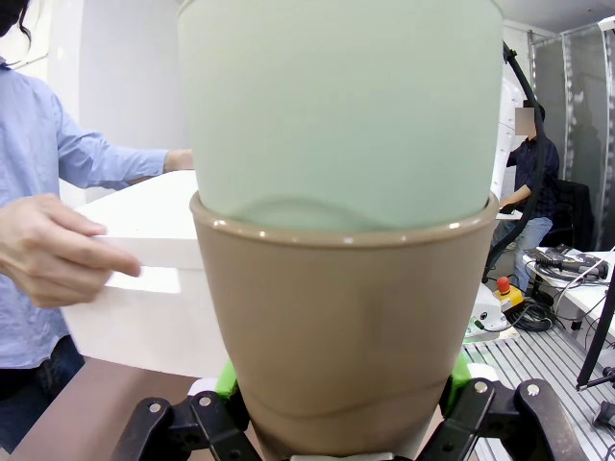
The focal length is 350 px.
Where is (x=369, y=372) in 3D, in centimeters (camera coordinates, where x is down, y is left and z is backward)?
(3.2, -1.4, -7.7)

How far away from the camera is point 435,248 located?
0.218 ft

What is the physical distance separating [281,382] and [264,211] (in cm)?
4.4

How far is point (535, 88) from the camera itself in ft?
10.55

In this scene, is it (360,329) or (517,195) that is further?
(517,195)

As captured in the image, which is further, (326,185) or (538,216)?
(538,216)

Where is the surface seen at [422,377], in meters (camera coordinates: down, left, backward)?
(0.037, -0.030, -0.083)

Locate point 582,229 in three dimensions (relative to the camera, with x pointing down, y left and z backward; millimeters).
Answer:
(-66, -2189, -2180)

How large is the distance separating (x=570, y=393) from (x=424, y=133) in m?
0.80

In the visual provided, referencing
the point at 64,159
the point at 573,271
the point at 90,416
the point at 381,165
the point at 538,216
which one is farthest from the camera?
the point at 538,216

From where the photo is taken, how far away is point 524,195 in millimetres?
2030

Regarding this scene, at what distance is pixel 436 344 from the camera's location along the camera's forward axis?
80 mm

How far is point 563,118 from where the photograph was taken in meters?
2.78

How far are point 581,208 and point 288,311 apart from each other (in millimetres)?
2995

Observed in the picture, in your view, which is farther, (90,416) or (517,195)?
(517,195)

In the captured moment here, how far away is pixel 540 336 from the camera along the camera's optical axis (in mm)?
778

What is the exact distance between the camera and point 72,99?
5.186 feet

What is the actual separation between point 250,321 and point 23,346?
60.7 centimetres

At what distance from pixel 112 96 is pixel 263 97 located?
2.46 metres

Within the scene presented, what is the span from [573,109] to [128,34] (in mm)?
4014

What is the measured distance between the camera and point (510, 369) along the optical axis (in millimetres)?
667

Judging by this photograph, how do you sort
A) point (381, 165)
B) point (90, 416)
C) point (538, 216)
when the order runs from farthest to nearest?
point (538, 216)
point (90, 416)
point (381, 165)

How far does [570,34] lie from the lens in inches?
95.07
